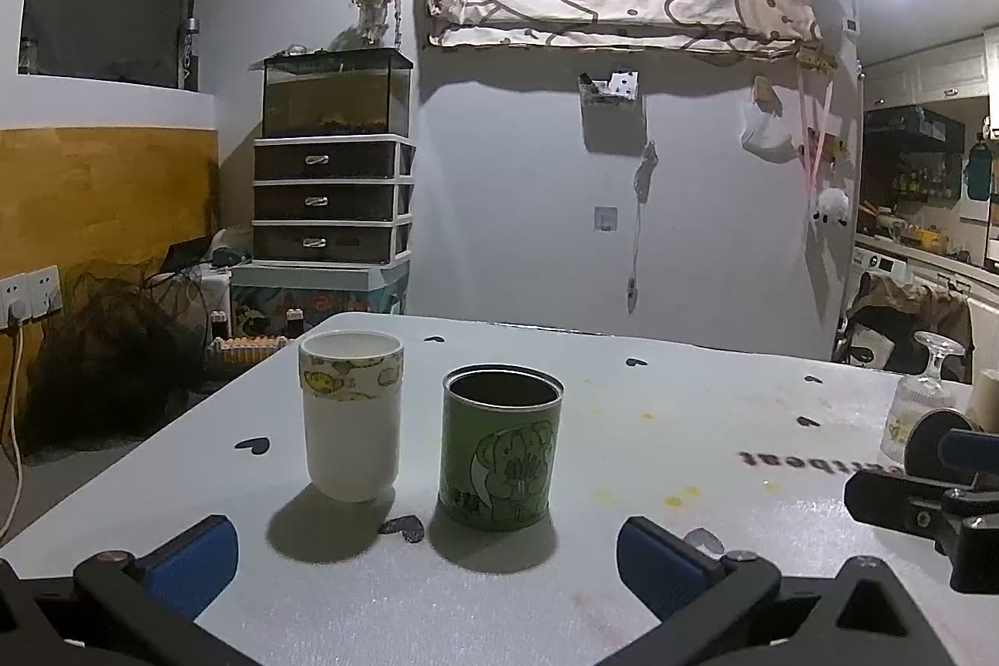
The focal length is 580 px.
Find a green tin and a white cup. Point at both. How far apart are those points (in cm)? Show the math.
Green tin: pixel (500, 447), depth ~ 32.6 cm
White cup: pixel (352, 415), depth ~ 33.4 cm
Difference across the image ~ 8.7 cm
Depth difference = 33.4 - 32.6 = 0.8 cm
Total distance = sqrt(difference across the image**2 + depth difference**2) = sqrt(8.7**2 + 0.8**2) = 8.7 cm
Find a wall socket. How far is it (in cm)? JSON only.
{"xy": [26, 295], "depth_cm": 84.2}
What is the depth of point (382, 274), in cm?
119.8
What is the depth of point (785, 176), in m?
1.108
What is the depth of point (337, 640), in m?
0.254
